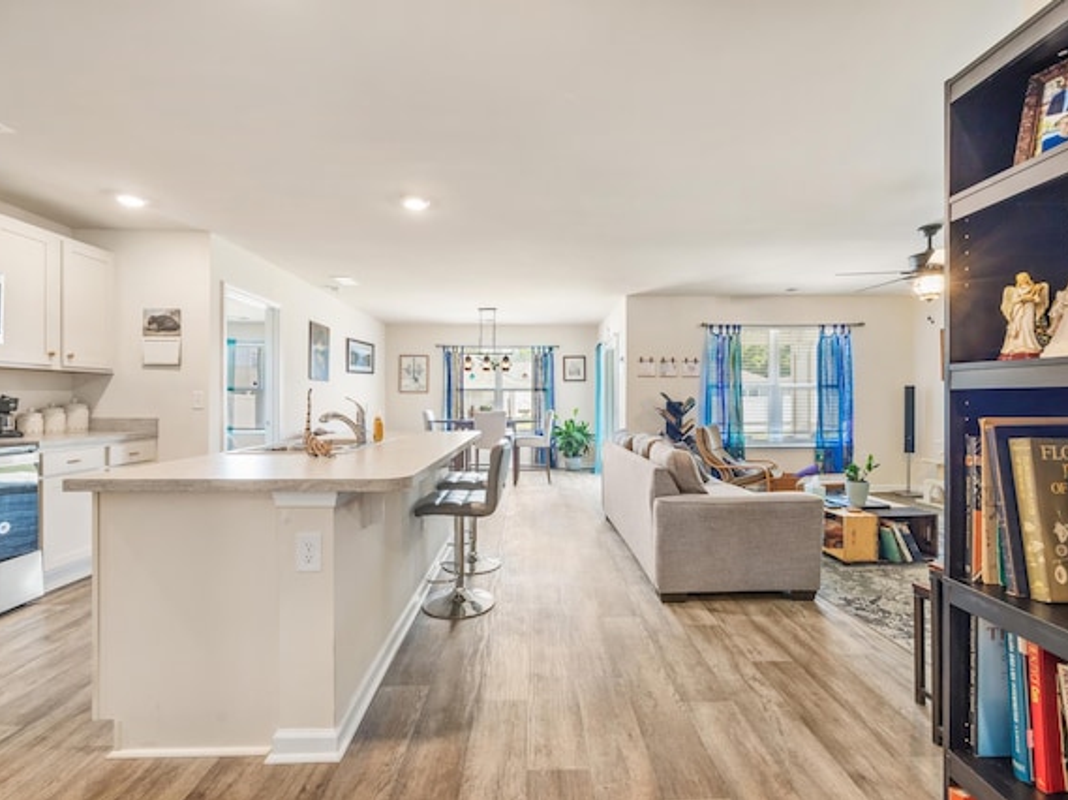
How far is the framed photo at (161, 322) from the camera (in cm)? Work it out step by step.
Edge pixels: (142, 322), (181, 322)
Physical size ≈ 28.3 cm
Size in pixels = 181 - 142 = 39 px
Focal length ≈ 570 px
Depth = focal length * physical size / size in pixels = 570 * 28.3 / 39 = 413.6 cm
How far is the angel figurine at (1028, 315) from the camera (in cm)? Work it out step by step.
Edge pixels: (1025, 271), (1024, 359)
Physical size ≈ 15.7 cm
Size in pixels = sqrt((1025 - 1024)^2 + (359 - 271)^2) = 88 px
Depth = focal length * physical size / size in pixels = 570 * 15.7 / 88 = 101.7 cm
